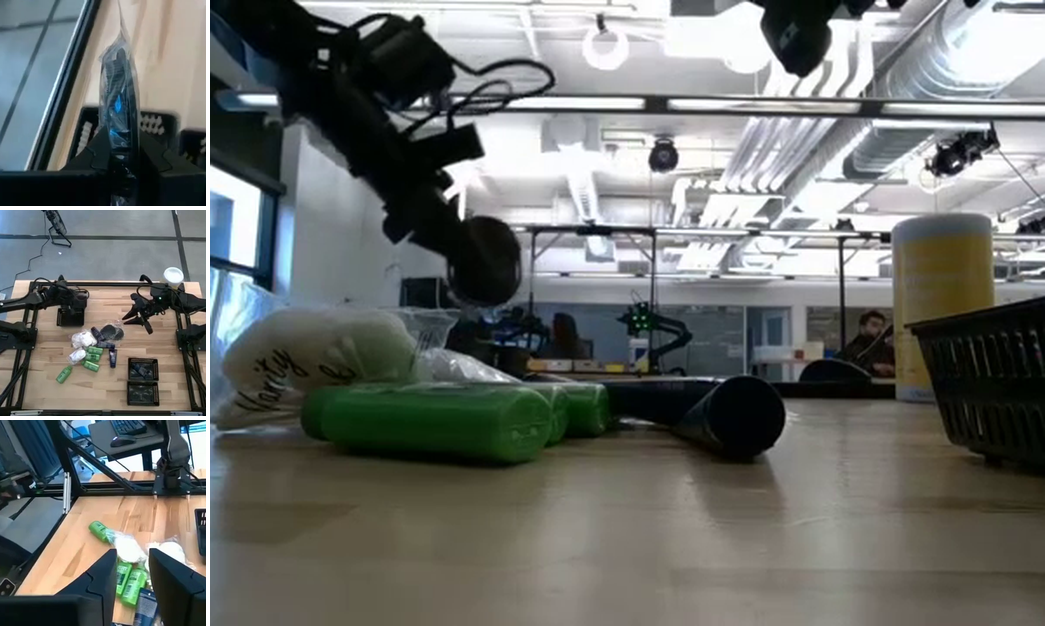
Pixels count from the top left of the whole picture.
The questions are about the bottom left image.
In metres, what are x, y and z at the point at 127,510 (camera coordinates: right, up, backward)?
(0.085, 0.043, -0.621)

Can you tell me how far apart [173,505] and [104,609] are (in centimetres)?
57.6

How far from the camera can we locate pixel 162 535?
503 millimetres

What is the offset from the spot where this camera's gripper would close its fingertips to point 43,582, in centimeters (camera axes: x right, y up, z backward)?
(-16.8, -13.2, -37.2)

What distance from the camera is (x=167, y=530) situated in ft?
1.681

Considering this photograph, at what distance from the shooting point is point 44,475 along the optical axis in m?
2.968

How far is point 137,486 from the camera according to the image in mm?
666

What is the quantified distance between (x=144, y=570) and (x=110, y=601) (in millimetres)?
352

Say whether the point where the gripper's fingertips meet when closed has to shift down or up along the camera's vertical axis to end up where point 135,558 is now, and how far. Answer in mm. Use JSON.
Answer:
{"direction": "down", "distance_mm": 64}

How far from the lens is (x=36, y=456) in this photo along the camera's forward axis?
2.762 m

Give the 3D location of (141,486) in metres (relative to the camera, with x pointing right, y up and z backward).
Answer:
(0.146, 0.141, -0.699)

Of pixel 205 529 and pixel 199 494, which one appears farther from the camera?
pixel 199 494

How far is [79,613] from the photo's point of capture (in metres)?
0.036

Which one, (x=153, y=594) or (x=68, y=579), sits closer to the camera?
(x=153, y=594)

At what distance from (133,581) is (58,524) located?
35.5cm

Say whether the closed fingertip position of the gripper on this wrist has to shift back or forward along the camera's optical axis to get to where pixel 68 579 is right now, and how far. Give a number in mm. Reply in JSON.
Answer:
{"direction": "forward", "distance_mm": 362}

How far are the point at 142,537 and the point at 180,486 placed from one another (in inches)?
9.53

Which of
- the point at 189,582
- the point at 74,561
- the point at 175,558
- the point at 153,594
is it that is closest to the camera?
the point at 189,582

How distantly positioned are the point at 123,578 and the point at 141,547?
0.383ft

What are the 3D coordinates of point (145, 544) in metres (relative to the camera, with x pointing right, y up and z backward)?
(0.115, -0.058, -0.493)

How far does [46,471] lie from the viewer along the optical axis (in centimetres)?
297.4

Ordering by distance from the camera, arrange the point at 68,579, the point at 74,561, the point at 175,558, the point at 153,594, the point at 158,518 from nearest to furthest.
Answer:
the point at 153,594, the point at 175,558, the point at 68,579, the point at 74,561, the point at 158,518

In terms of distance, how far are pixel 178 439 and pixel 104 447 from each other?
476 mm

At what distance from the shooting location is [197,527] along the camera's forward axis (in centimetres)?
42.4

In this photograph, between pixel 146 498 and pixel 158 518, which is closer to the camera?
pixel 158 518

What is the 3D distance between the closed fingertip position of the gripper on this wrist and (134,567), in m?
0.337

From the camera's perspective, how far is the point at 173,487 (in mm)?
613
